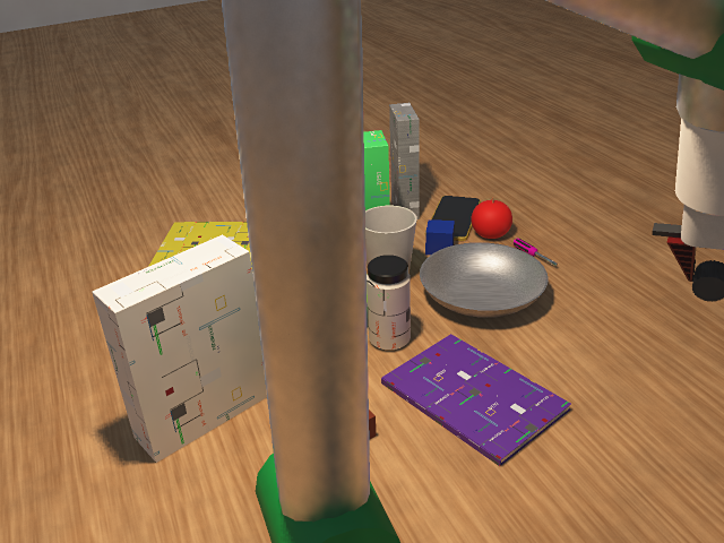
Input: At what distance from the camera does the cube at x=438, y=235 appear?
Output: Approx. 1222 millimetres.
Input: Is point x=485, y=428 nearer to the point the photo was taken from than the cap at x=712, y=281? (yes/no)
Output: No.
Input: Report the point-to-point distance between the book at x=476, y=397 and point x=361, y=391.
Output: Approx. 417 millimetres.
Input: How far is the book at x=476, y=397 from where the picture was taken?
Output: Approx. 929 millimetres.
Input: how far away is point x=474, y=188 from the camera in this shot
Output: Approx. 1452 millimetres.
